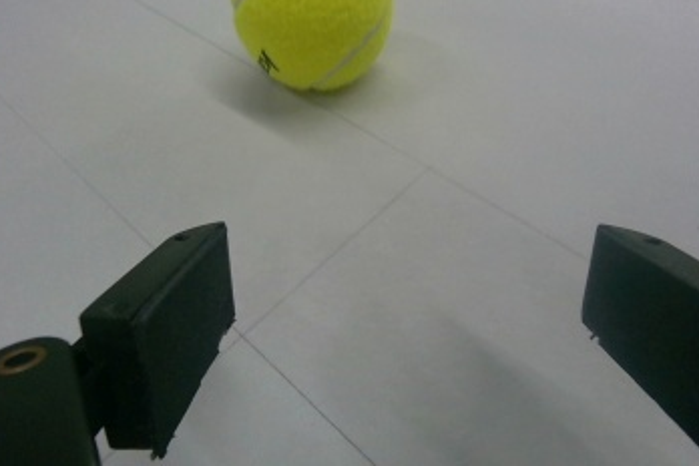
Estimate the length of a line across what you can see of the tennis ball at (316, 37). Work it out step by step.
True span ≈ 5.8 cm
Edge pixels: (240, 37), (386, 37)
Apparent span = 386 - 240 = 146 px
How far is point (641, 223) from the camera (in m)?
0.15
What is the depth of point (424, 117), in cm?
18.9
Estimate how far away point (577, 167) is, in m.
0.17
